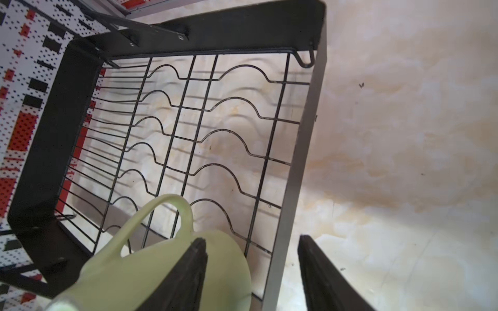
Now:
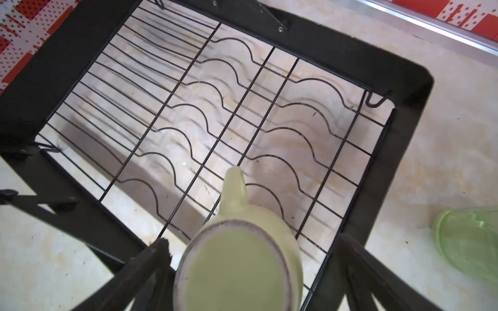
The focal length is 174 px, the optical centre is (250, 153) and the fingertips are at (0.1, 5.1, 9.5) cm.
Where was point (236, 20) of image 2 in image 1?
[158, 48]
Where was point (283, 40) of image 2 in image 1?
[197, 45]
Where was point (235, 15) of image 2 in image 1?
[155, 43]
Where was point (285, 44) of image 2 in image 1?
[200, 48]
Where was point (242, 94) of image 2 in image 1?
[176, 114]
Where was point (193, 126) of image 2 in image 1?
[151, 159]
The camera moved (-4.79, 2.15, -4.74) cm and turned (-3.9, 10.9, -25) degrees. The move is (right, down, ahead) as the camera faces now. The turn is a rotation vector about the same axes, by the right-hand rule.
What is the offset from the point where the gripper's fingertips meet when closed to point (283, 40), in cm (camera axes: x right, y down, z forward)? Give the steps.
Same point in image 1: (197, 45)
Lens distortion: small, but non-square pixels can throw off triangulation
Depth by eye ≈ 22.2 cm
Right of the camera ≈ 4.2 cm
Down from the camera ≈ -13.4 cm
Offset = (right, down, depth) - fingertips = (4.2, -13.4, 22.2) - (0.1, 5.1, 9.5) = (4.1, -18.5, 12.7) cm
Between the fingers? no
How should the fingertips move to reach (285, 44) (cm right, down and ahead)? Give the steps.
Same point in image 1: (200, 48)
Lens distortion: small, but non-square pixels can throw off triangulation
Depth by eye ≈ 22.6 cm
Right of the camera ≈ 4.5 cm
Down from the camera ≈ -13.1 cm
Offset = (right, down, depth) - fingertips = (4.5, -13.1, 22.6) - (0.1, 5.1, 9.5) = (4.4, -18.2, 13.1) cm
Between the fingers? no
